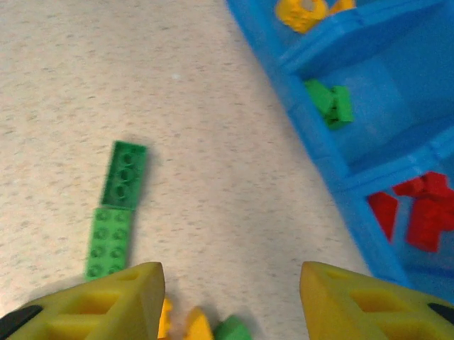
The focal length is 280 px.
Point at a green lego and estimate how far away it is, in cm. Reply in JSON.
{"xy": [111, 227], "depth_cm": 25.3}
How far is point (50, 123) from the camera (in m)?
0.271
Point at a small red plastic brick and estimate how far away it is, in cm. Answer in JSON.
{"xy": [384, 205], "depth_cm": 34.3}
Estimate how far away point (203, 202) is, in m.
0.303
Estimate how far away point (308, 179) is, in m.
0.349
